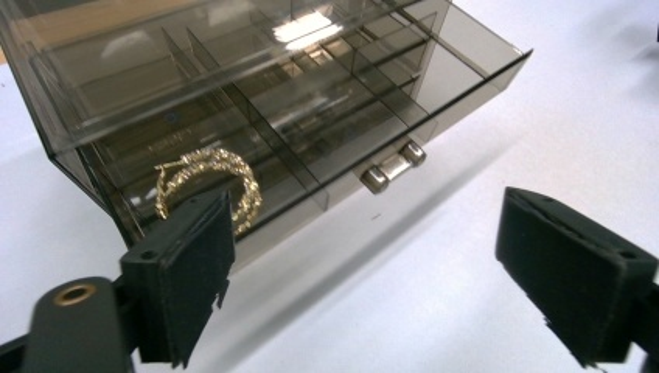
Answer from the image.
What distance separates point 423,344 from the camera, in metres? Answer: 0.197 metres
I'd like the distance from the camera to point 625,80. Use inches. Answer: 13.5 inches
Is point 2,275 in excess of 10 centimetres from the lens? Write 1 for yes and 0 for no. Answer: 1
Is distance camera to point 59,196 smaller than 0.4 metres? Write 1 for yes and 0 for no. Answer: 1
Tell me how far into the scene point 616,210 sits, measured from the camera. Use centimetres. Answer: 25.7 centimetres
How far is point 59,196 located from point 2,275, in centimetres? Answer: 5.5 centimetres
